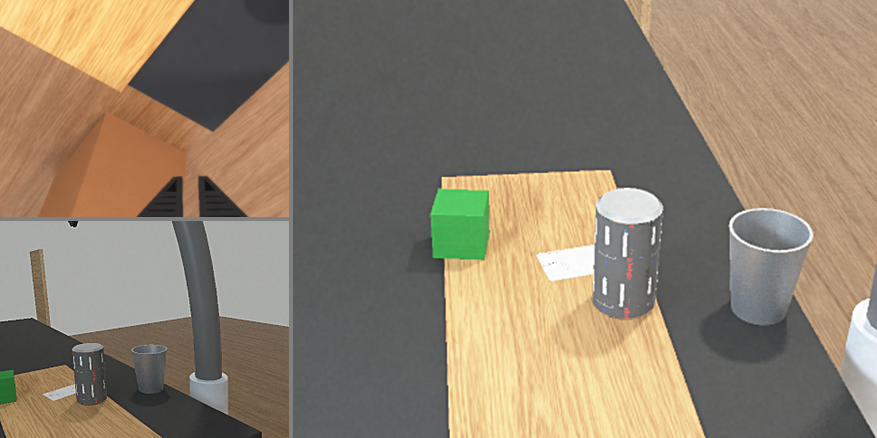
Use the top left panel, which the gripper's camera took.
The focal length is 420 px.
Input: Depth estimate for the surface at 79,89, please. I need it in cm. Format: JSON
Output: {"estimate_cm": 174.7}
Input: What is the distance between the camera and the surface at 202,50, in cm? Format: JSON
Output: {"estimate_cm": 54.8}
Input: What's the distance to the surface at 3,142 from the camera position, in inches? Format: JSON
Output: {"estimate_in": 80.4}
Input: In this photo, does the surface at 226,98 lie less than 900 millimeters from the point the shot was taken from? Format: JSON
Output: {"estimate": true}
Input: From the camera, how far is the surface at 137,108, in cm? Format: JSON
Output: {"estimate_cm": 177.1}
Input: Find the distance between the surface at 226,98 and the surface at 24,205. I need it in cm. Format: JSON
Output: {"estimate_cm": 197.9}
